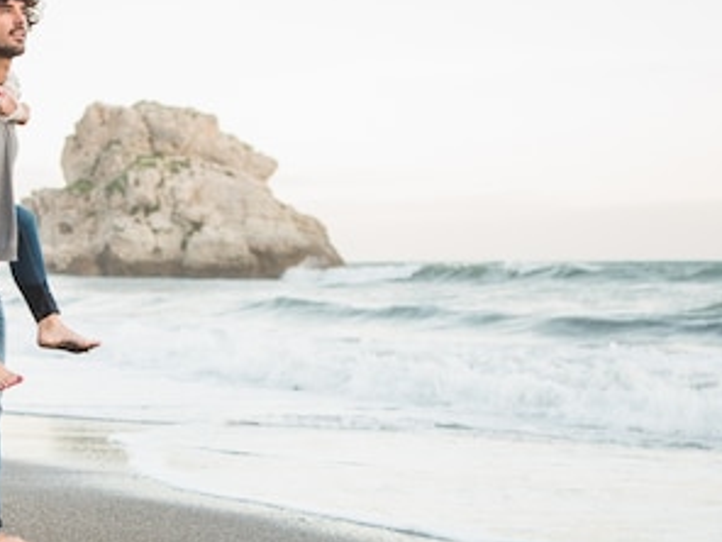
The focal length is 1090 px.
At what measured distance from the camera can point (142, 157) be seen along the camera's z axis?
2549 inches

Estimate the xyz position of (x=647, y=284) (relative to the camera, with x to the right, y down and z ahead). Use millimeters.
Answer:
(7716, 400, 31056)

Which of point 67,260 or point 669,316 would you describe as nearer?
point 669,316

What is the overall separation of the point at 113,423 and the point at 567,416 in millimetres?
3720

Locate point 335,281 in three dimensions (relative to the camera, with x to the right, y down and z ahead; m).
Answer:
(-1.00, 0.42, 41.53)

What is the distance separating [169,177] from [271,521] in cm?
5882

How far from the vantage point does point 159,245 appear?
59.5m

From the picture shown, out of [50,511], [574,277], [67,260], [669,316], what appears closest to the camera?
[50,511]

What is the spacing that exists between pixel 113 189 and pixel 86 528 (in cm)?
6019

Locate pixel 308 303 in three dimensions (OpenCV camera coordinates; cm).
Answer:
(-118, 73, 2426)

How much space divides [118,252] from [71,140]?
1407 cm

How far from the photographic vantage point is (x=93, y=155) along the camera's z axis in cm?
6782

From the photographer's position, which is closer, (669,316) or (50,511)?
(50,511)

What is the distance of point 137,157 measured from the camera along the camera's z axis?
6494 centimetres

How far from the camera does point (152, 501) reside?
5092 millimetres

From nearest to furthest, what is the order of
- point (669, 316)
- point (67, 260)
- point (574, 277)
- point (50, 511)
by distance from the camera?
point (50, 511)
point (669, 316)
point (574, 277)
point (67, 260)

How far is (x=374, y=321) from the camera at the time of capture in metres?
21.2

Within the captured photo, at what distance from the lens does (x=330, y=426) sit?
8.16 meters

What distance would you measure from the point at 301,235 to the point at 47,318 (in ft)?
195

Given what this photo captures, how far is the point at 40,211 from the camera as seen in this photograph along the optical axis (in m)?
65.3

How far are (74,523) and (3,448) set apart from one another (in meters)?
2.27

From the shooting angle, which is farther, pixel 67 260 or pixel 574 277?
pixel 67 260

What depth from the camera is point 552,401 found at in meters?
9.63
